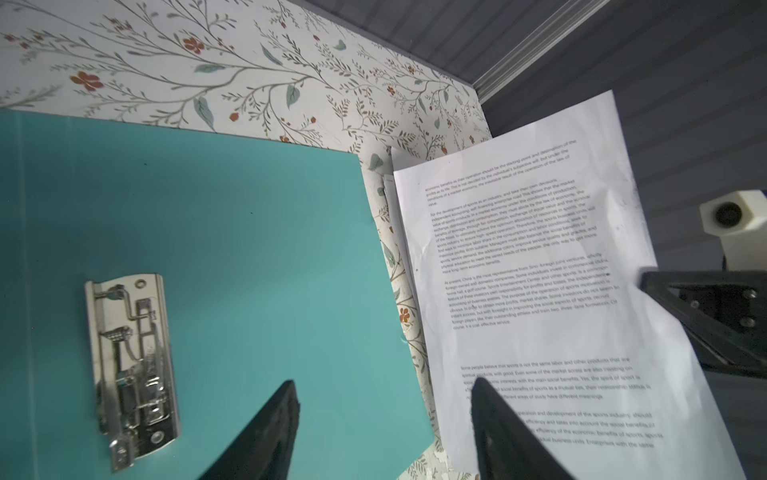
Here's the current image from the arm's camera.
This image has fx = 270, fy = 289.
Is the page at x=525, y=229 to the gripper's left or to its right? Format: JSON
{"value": "right"}
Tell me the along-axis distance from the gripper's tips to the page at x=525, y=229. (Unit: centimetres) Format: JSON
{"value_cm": 17.6}
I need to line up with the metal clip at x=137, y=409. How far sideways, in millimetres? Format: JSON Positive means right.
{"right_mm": -143}
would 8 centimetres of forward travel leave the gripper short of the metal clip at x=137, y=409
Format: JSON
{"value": false}
